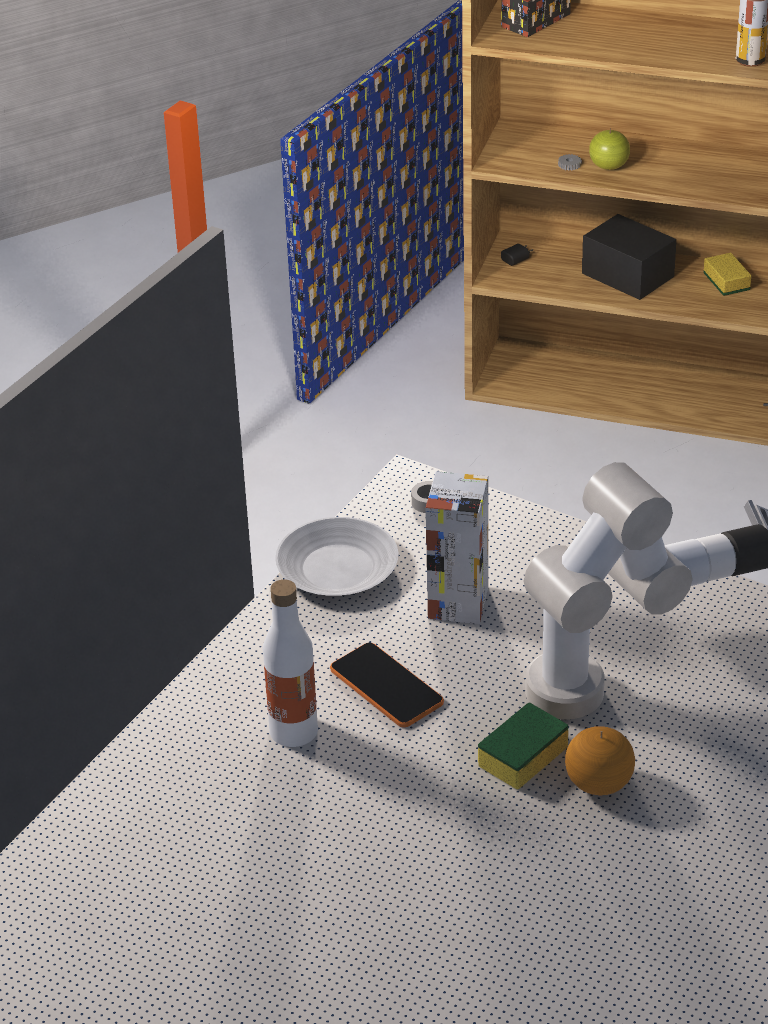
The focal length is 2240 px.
The estimated distance from the plate at pixel [337, 556] to the spot at pixel [488, 793] is 0.5 m.
The range from the camera to the box at pixel [457, 547] is 2.8 m.
From where the picture was taken, the spot at pixel [335, 567] is about 3.0 m away.
The z-distance from the camera to the spot at pixel [465, 277] is 4.4 m.
Checking the bottle at pixel [289, 671] against the spot at pixel [687, 31], the one with less depth is the bottle at pixel [289, 671].
Looking through the camera, the plate at pixel [337, 556] is about 3.0 m away.
In this image, the depth of the phone at pixel [387, 684] is roughly 2.8 m.
